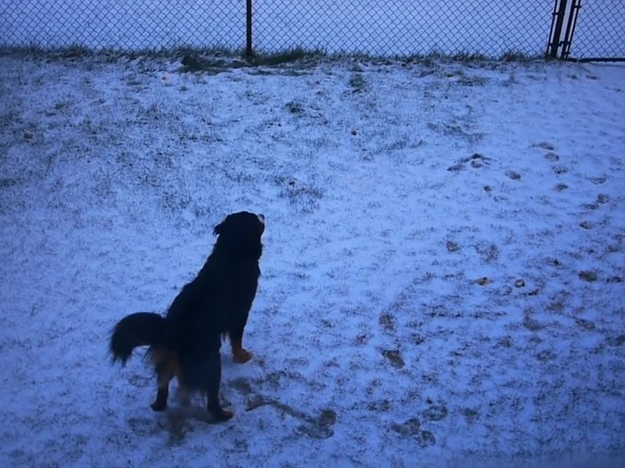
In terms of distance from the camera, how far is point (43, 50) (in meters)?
7.49

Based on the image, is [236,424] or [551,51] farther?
[551,51]

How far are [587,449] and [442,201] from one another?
2.41 m

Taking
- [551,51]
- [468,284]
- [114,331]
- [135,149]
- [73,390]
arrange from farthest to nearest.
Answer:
[551,51], [135,149], [468,284], [73,390], [114,331]

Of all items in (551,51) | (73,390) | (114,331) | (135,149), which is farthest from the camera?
(551,51)

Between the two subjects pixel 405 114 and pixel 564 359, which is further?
pixel 405 114

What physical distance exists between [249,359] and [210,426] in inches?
21.3

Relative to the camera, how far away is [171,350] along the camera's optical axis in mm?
3306

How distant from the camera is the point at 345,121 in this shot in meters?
6.60

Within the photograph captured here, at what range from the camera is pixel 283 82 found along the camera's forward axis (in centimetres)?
719

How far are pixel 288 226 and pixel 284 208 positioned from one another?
240mm

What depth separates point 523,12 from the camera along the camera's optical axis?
955 cm

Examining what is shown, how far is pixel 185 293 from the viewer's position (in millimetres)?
3505

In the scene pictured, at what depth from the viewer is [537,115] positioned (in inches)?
269

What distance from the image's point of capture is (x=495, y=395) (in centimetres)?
401

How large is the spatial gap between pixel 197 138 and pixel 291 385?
9.89ft

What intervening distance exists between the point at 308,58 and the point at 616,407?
5.12 m

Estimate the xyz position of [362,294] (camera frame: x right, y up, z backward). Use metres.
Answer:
(0.34, -0.41, -4.69)

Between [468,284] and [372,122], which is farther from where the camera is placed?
[372,122]

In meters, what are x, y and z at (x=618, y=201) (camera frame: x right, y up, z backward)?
(2.49, 0.27, -5.71)

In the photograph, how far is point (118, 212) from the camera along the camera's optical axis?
209 inches

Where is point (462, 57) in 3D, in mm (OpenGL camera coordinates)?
(1714, 2024, -7931)

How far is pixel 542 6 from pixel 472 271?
20.6 ft
